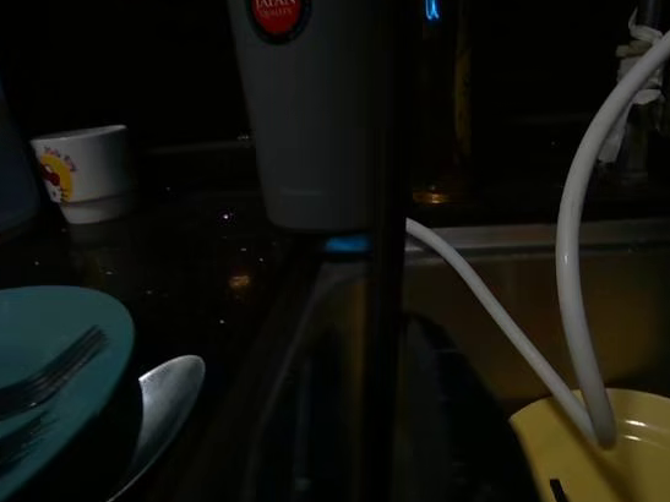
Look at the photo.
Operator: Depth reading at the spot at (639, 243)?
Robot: 35.6 centimeters
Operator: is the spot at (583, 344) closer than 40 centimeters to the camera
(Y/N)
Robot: Y
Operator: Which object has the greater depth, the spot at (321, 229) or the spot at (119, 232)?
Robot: The spot at (119, 232)
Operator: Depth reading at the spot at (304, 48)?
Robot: 31.8 centimeters
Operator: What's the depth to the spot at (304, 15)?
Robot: 30.9 centimeters
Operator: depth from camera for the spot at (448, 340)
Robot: 9.4 centimeters
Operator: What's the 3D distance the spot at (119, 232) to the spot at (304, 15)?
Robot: 24.2 centimeters
